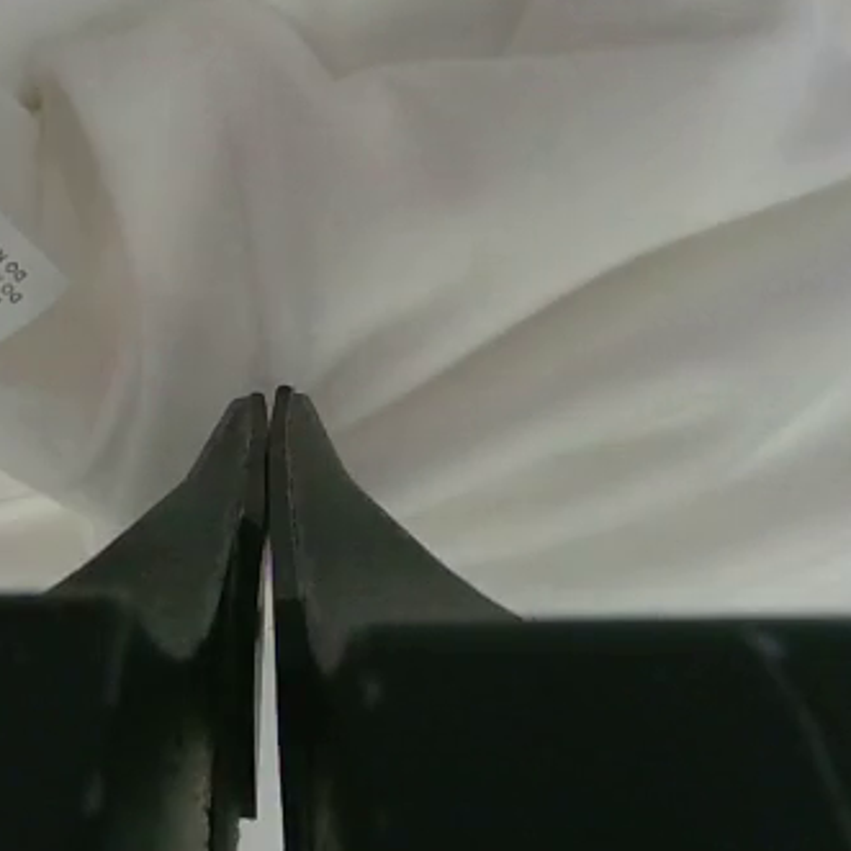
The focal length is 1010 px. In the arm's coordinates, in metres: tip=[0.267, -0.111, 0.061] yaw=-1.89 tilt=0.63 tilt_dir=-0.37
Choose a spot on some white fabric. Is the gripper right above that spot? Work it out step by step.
White fabric: pixel (610, 127)
Where the gripper would land: (263, 363)
Error right in the picture ≈ 0.060 m
Error up in the picture ≈ 0.041 m
Picture right, in the arm's axes = (cos(yaw), sin(yaw)) = (cos(-1.89), sin(-1.89)) = (-0.314, -0.949)
Picture up, in the arm's axes = (-sin(yaw), cos(yaw)) = (0.949, -0.314)
Move = error right * picture right + error up * picture up = 0.060 * (-0.314, -0.949) + 0.041 * (0.949, -0.314) = (0.020, -0.070) m
Target = tip + move = (0.267, -0.111) + (0.020, -0.070) = (0.287, -0.181) m
Length of the move = sqrt(0.020^2 + (-0.070)^2) = 0.073 m
Lined up (within 0.02 m)? 0.073 >= 0.02, so no
